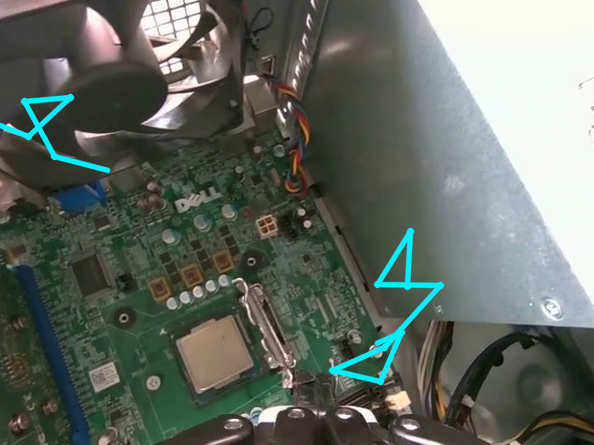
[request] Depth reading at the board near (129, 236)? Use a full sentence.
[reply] The scene depth at the board near (129, 236) is 21.4 cm.
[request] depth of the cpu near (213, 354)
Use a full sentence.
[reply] Relative to the camera, the cpu near (213, 354) sits at a depth of 19.9 cm.
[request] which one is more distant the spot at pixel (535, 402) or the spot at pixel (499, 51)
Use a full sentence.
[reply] Of the spot at pixel (535, 402) and the spot at pixel (499, 51), the camera is farther from the spot at pixel (535, 402).
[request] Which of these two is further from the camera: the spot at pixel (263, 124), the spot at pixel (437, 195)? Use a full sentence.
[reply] Comparing the spot at pixel (263, 124) with the spot at pixel (437, 195), the object at greater depth is the spot at pixel (263, 124).
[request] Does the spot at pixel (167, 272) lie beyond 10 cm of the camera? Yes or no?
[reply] Yes
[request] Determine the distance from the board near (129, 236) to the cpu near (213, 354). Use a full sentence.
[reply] As the crow flies, the board near (129, 236) to the cpu near (213, 354) is 8.1 cm.
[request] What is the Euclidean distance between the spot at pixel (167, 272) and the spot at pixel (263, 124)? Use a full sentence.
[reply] The spot at pixel (263, 124) lies at a distance from the spot at pixel (167, 272) of about 10.1 cm.
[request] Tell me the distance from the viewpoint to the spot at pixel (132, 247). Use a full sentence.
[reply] The camera is separated from the spot at pixel (132, 247) by 21.3 cm.
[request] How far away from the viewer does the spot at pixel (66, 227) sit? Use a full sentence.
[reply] The spot at pixel (66, 227) lies at roughly 21.1 cm from the camera.
